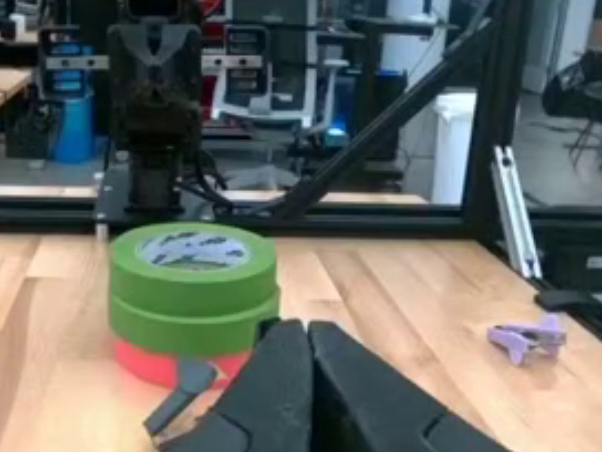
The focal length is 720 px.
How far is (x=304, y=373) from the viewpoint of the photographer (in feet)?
0.28

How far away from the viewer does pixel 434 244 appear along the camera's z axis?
0.79 metres

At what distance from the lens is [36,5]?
3.42 metres

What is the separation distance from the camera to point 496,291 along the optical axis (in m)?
0.68

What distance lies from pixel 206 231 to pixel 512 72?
406mm

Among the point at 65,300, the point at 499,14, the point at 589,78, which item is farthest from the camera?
the point at 589,78

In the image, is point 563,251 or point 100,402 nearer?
point 100,402

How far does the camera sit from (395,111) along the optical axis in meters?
0.77

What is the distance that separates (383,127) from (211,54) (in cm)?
25.1

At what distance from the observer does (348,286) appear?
25.88 inches

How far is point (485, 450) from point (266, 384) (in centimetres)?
2.5

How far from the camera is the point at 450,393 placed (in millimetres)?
495

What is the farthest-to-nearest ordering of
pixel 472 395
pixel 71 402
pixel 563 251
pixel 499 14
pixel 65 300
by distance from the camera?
pixel 563 251, pixel 499 14, pixel 65 300, pixel 472 395, pixel 71 402

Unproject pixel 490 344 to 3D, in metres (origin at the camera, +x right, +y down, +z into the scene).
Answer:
(0.147, 0.093, 0.574)

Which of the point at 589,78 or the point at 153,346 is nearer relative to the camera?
the point at 153,346

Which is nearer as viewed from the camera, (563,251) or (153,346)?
(153,346)

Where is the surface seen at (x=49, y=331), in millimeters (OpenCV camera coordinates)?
(-187, 78, 518)

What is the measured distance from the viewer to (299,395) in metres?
0.08

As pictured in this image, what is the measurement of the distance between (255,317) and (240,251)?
53 mm

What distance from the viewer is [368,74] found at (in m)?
3.54

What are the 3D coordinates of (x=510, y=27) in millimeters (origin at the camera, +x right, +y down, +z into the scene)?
(213, -203, 756)

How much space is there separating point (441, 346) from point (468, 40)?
1.176 ft

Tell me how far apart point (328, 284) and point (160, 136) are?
0.725 ft
